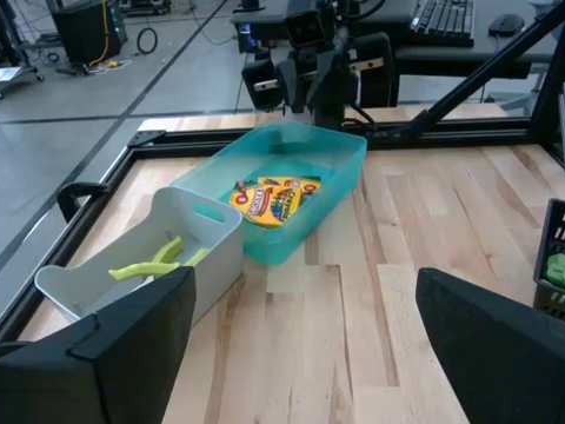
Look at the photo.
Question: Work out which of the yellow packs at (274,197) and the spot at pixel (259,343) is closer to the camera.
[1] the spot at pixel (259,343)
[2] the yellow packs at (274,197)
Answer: 1

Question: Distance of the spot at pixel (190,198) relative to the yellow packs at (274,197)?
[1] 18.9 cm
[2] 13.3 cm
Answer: 2

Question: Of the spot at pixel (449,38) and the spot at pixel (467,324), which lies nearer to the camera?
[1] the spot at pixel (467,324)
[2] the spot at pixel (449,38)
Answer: 1

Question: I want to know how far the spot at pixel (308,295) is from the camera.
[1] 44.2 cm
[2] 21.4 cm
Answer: 1

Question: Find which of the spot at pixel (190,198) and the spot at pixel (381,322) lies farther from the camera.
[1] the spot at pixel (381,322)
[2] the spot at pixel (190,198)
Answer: 2

